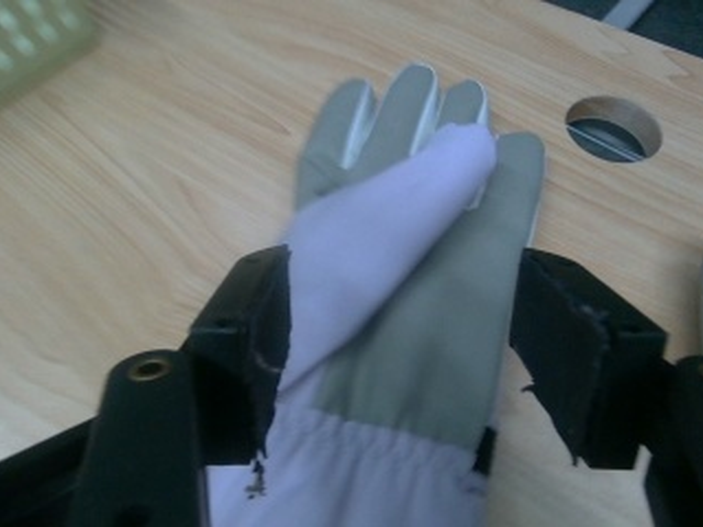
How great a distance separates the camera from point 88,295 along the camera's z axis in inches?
8.37

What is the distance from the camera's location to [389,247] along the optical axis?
174mm

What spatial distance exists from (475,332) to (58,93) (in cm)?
27.1

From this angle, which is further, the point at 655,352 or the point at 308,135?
the point at 308,135

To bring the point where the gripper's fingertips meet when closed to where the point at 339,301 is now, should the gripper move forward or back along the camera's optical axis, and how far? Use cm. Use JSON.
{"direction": "forward", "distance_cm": 5.7}

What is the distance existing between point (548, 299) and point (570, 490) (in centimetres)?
11.8

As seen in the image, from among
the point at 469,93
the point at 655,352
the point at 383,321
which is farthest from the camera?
the point at 469,93

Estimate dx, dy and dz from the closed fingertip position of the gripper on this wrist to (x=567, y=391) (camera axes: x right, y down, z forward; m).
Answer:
(0.027, 0.015, -0.033)

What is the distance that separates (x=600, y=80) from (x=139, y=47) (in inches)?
11.03

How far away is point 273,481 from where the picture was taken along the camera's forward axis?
0.463ft

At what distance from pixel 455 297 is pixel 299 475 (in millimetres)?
82

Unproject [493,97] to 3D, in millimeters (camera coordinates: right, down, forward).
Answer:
(80, -94, 269)

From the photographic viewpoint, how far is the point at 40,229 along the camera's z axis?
0.231 metres

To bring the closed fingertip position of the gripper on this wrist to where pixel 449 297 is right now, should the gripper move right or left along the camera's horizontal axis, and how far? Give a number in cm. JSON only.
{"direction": "right", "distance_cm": 2.7}

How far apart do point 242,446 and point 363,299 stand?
0.339 feet

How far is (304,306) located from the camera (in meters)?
0.168

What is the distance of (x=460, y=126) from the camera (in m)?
0.193

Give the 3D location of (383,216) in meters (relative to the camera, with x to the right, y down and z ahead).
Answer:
(0.012, -0.018, 0.178)

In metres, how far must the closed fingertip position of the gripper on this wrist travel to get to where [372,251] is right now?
0.062

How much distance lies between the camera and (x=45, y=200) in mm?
239

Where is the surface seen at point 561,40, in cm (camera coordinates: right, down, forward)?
(13.0, -13.9, 29.3)

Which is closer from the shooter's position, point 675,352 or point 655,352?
point 655,352

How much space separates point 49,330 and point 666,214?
0.286 metres

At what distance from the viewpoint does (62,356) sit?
0.199 m

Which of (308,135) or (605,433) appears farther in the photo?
(308,135)

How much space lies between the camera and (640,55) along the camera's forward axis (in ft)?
0.931

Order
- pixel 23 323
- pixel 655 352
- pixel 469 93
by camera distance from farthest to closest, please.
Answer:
pixel 469 93 → pixel 23 323 → pixel 655 352
